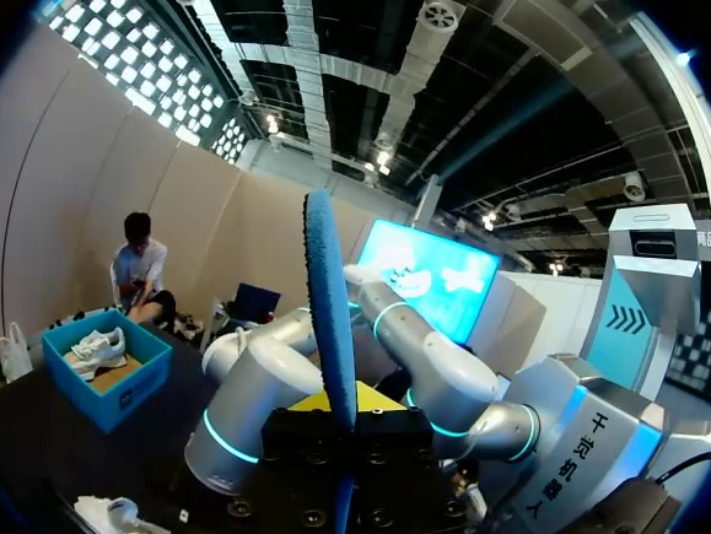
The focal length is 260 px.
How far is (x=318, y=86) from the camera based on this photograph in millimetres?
3883

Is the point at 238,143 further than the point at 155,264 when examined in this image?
Yes

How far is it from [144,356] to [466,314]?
1.73 m

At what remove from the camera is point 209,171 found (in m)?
2.22

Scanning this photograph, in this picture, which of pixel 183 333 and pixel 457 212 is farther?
pixel 457 212

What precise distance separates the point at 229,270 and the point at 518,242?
7337 millimetres

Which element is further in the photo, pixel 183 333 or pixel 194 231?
pixel 194 231

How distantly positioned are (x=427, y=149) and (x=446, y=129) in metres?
1.01

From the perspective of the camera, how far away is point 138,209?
1.71m

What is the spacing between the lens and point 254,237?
2456mm

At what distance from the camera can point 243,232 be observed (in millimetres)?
2462

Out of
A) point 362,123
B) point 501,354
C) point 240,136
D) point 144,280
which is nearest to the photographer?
point 144,280

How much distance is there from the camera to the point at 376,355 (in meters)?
2.06

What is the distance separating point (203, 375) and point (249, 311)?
3.139 ft

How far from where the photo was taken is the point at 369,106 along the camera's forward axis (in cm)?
458.9

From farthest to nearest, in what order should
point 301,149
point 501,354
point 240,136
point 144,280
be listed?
point 301,149 > point 240,136 > point 501,354 > point 144,280

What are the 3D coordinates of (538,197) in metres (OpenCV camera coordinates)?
(4.017, -1.606, 4.538)

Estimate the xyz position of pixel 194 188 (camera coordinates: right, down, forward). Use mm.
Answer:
(-1591, -811, 2149)

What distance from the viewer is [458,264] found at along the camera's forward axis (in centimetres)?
167.3

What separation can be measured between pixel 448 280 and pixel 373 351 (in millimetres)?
860

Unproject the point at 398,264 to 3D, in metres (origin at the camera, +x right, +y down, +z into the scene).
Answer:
(0.324, -0.020, 1.942)

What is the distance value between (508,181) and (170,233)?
20.045 feet

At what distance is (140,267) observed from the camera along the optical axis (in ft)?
4.37
